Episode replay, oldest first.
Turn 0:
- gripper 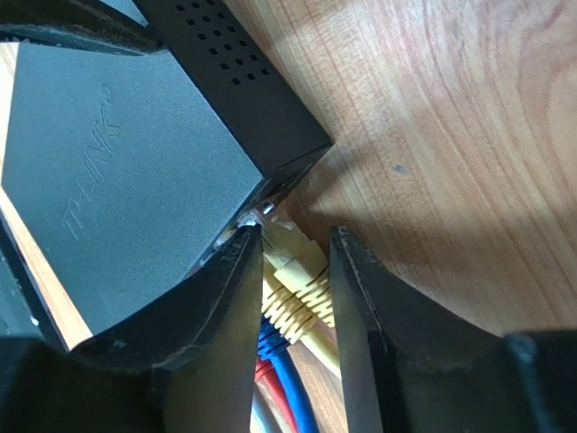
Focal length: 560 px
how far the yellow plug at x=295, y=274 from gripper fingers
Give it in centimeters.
1.1 centimeters.
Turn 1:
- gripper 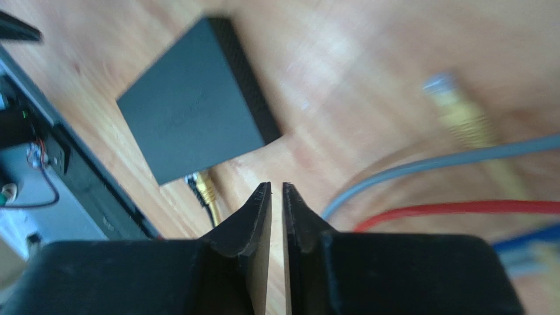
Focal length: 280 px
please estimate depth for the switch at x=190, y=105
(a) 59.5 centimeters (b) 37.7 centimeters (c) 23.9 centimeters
c
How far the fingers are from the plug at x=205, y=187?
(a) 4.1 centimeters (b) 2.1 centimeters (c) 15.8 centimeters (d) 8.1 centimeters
c
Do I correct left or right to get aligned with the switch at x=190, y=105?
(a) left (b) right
a
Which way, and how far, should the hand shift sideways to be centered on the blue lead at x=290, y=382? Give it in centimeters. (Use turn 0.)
0.4 centimeters left.
